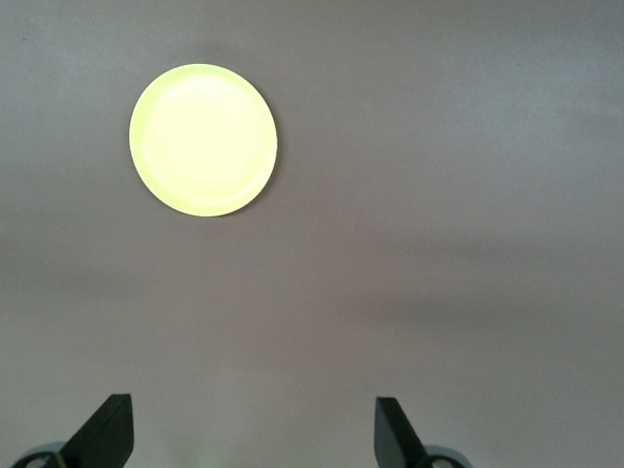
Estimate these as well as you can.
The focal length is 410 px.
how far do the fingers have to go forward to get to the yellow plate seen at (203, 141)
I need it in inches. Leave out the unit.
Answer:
15.2
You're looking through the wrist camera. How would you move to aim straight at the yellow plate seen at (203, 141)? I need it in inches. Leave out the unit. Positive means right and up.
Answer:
-3.6, 6.5
